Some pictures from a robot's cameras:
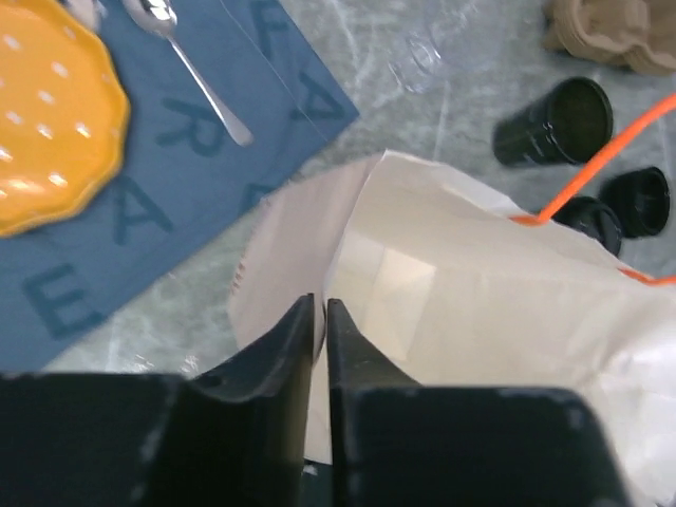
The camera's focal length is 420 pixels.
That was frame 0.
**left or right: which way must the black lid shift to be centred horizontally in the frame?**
Left.

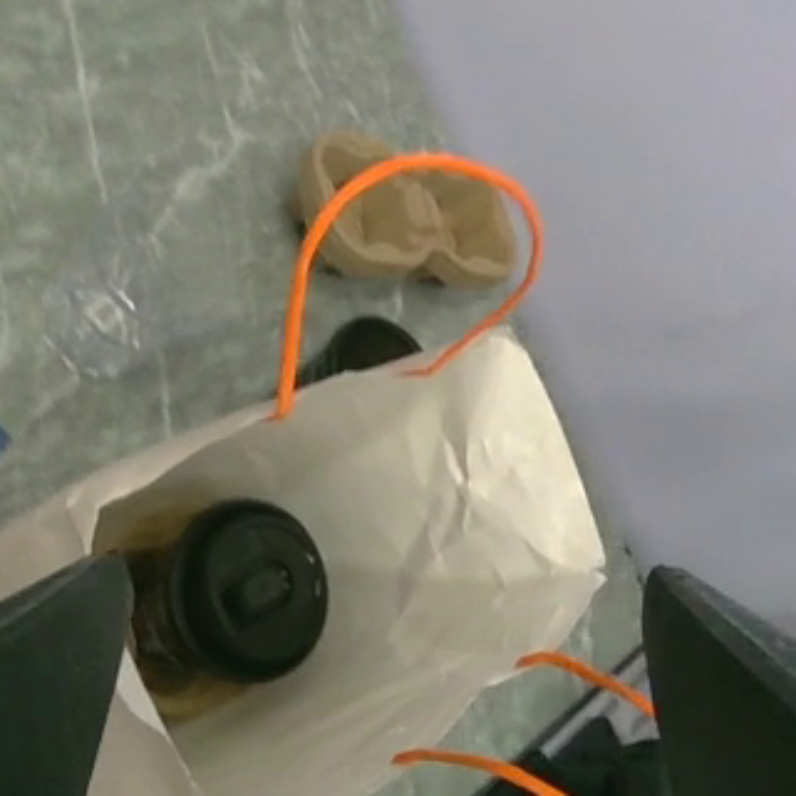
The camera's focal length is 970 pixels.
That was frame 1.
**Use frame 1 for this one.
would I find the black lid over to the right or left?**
Left.

